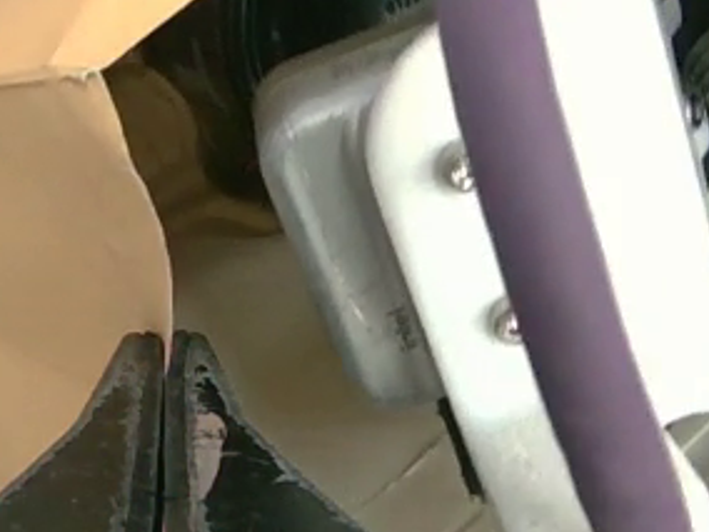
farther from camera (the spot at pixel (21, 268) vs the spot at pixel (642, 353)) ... The spot at pixel (21, 268).
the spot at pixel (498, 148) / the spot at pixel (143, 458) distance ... 1.7 in.
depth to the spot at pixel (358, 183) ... 5.1 in.
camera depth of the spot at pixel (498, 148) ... 3.4 in.
